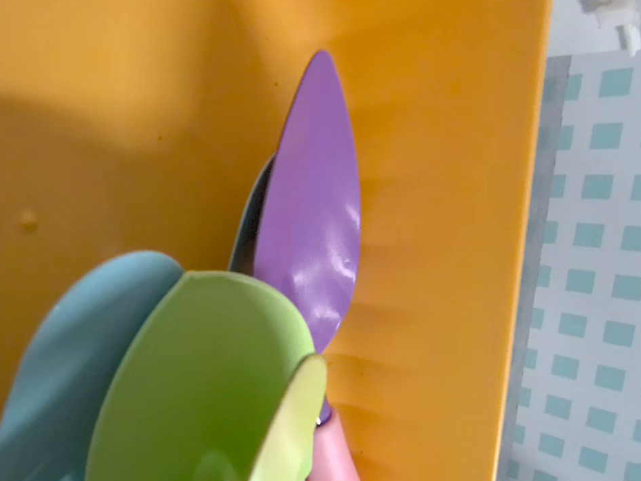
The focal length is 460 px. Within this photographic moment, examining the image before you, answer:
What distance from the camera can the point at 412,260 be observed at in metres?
0.175

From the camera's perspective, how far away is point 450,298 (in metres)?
0.173

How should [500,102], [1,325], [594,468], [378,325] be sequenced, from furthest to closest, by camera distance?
[594,468] > [378,325] > [500,102] > [1,325]

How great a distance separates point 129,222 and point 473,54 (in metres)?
0.110

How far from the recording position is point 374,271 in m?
0.181

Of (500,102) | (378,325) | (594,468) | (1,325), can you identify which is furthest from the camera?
(594,468)

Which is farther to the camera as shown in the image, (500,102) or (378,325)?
(378,325)

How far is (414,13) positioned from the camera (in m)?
0.157

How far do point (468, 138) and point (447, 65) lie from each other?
21 millimetres

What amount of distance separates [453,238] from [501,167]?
0.024m

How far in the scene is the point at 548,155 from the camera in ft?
2.064

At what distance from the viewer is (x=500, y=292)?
0.167 meters

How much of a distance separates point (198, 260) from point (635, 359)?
753mm

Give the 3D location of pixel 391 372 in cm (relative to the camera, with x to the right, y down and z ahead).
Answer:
(2.6, 5.0, 18.8)

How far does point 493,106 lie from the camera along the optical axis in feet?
0.510

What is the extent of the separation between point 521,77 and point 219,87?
0.085m

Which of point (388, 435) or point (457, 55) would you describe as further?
point (388, 435)

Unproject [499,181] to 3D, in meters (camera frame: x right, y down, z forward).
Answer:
(0.051, -0.015, 0.159)

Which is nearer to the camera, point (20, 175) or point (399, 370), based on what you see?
point (20, 175)

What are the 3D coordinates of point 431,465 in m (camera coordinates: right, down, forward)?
(0.043, 0.085, 0.190)

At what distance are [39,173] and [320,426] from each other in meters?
0.122

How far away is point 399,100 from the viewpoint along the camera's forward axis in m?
0.165

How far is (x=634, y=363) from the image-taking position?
0.721 meters
